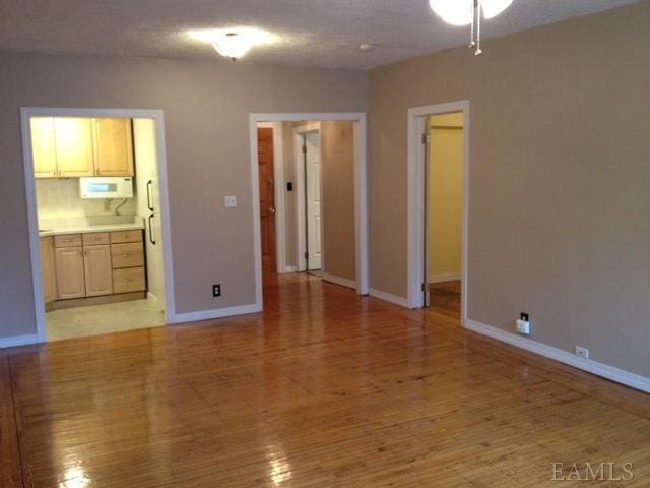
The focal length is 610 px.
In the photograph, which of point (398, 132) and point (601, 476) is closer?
point (601, 476)

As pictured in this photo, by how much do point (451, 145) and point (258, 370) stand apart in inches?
165

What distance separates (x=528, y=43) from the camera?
181 inches

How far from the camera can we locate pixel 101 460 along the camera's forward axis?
3.17 m

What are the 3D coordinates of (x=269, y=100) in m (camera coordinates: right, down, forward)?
(-0.55, -1.44, 6.08)

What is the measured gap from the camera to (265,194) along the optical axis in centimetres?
859

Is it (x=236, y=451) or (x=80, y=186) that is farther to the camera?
(x=80, y=186)

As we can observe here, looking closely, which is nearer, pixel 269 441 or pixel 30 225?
pixel 269 441

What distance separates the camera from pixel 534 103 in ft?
15.0

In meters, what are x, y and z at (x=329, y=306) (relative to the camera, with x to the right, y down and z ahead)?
(0.05, 0.67, 6.50)

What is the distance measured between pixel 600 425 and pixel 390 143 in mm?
3664

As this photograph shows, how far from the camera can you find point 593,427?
346 cm

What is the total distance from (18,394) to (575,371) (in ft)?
12.7

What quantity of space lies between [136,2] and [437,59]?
2902mm

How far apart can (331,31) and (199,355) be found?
8.94 feet

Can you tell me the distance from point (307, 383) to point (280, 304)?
2476 mm

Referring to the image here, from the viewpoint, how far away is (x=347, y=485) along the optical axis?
288cm

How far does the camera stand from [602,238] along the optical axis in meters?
4.12

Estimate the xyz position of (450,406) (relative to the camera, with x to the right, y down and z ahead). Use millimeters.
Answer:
(785, 1013, 3795)

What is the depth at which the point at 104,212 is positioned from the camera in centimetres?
712

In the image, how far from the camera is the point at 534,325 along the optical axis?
4758 millimetres

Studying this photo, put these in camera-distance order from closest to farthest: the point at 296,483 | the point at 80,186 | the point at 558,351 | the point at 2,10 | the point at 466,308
the point at 296,483, the point at 2,10, the point at 558,351, the point at 466,308, the point at 80,186

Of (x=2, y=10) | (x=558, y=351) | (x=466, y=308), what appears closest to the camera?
(x=2, y=10)
